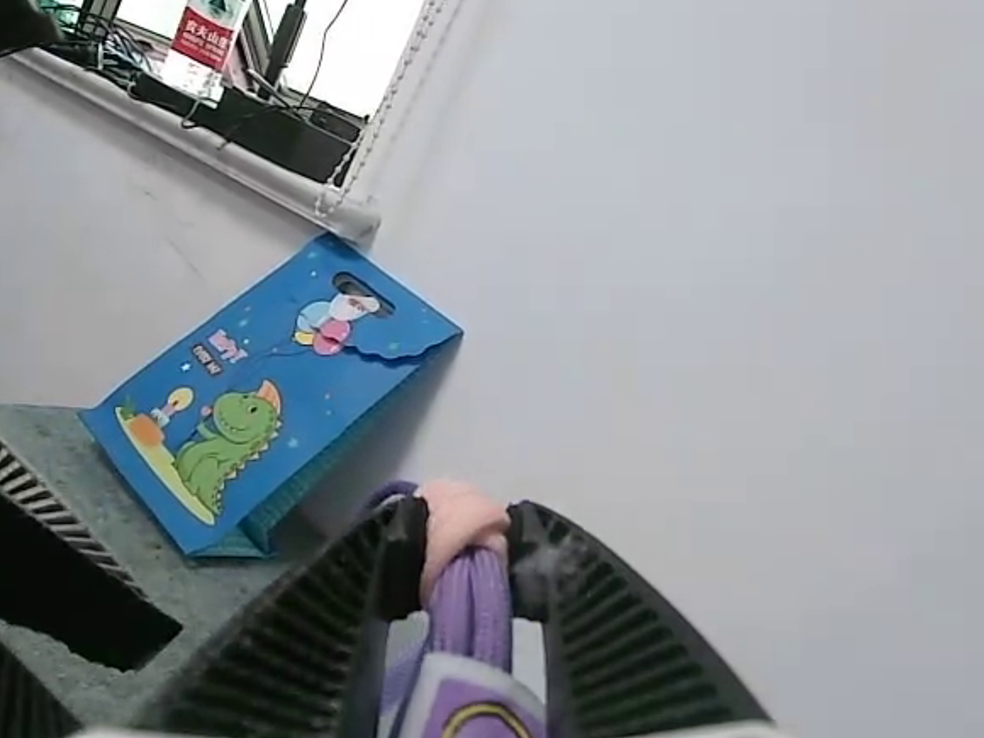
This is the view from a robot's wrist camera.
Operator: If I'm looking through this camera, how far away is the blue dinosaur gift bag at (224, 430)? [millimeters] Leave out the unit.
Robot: 588
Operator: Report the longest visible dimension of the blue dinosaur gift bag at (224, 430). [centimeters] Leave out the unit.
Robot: 25.7
